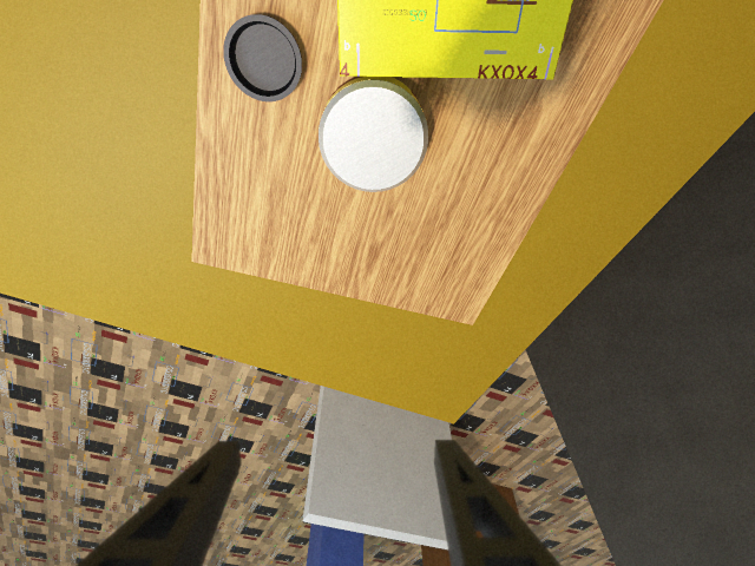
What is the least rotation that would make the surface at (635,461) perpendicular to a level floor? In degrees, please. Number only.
0

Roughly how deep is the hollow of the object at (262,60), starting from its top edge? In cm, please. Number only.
0.9

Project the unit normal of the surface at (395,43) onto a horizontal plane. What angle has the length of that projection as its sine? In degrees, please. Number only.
0

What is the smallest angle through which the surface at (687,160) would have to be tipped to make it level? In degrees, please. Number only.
0

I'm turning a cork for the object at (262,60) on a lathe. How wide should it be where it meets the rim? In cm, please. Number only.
4.9

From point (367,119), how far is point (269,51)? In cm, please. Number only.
8.9

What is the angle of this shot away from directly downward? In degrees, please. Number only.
36

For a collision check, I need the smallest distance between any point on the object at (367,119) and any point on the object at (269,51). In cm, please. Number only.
2.5

